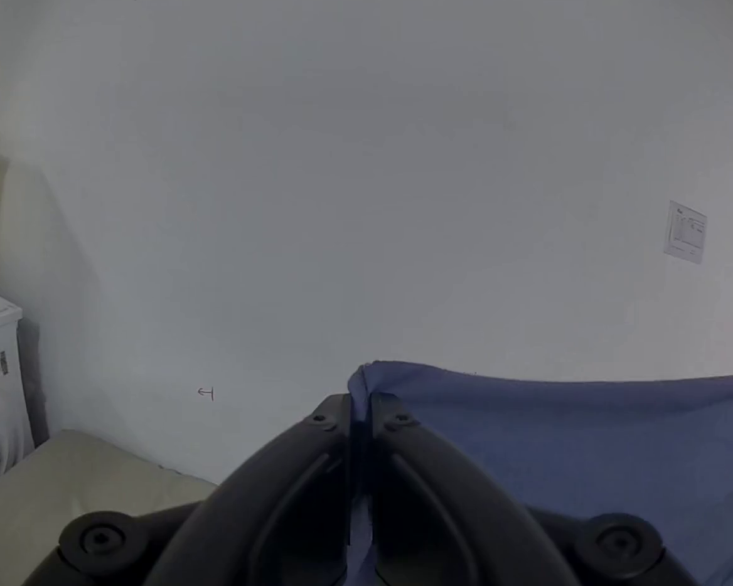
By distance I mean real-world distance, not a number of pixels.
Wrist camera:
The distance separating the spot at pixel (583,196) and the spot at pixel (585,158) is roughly 10.2 centimeters.
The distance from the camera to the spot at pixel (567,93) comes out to 73.1 centimeters.
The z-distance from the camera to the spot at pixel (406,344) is 84.2 centimeters.
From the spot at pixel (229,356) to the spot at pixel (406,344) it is 43.2 centimeters.
